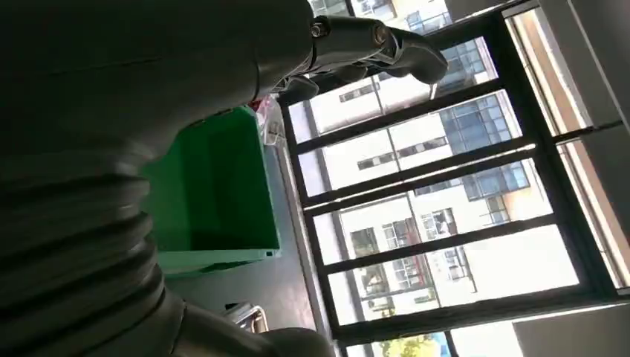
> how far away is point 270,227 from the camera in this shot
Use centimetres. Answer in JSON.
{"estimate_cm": 50.2}
